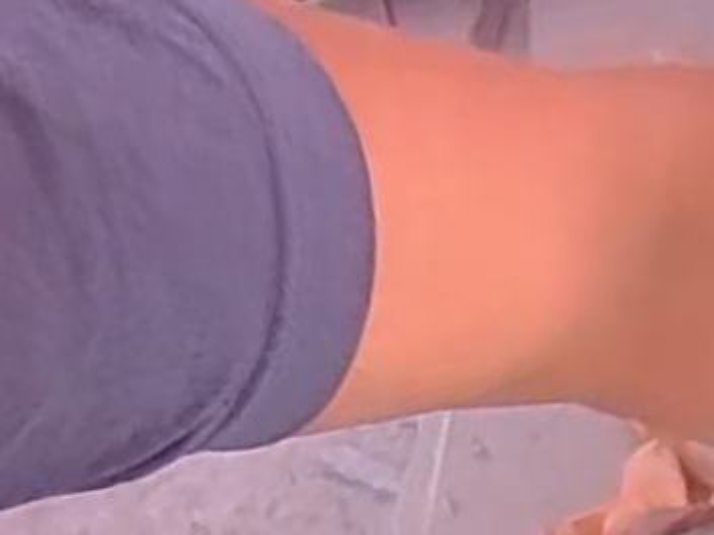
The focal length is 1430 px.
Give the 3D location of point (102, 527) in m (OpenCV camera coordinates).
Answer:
(-0.131, 0.134, 0.737)

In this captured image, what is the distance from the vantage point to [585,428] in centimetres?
65.3

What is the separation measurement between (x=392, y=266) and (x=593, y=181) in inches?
1.86

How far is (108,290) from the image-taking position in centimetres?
18.7

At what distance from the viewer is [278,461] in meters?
0.74

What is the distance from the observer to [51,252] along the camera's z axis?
0.18m

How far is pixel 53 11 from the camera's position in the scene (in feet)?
0.66

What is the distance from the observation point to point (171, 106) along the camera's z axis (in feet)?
0.66

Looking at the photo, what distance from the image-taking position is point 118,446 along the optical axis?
0.21 metres

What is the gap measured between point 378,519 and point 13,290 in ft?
1.84

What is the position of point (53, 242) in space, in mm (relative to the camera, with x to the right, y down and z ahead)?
(-38, -3, 186)

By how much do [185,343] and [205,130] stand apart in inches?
1.17

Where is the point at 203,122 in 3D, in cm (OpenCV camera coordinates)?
(-2.1, -2.0, 20.2)

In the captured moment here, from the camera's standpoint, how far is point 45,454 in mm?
205

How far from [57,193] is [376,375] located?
6.0 cm

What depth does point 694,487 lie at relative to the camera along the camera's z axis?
2.029ft
